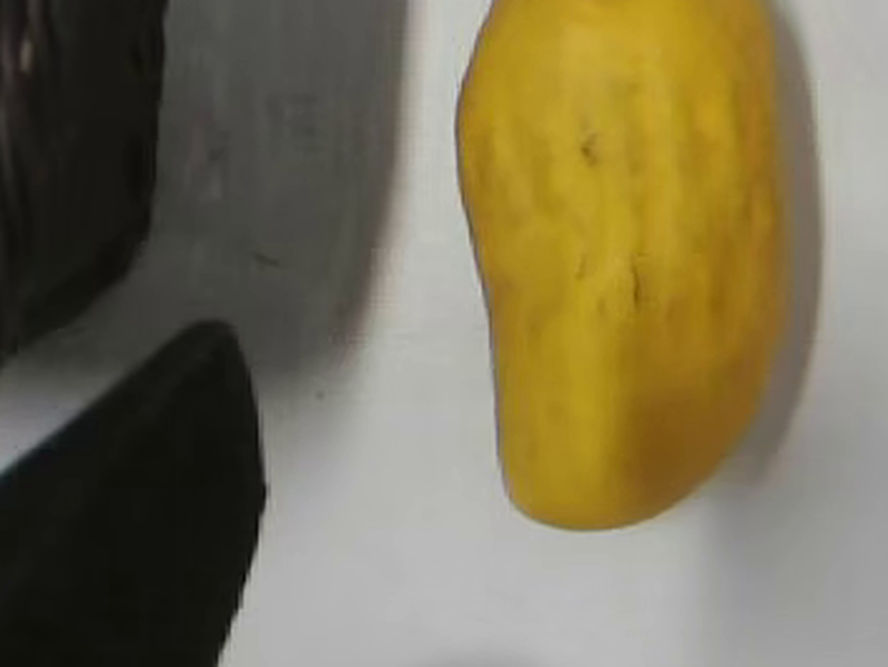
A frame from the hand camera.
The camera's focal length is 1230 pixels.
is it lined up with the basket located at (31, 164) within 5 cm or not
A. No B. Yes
A
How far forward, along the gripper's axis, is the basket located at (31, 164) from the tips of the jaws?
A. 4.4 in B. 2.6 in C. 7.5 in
B
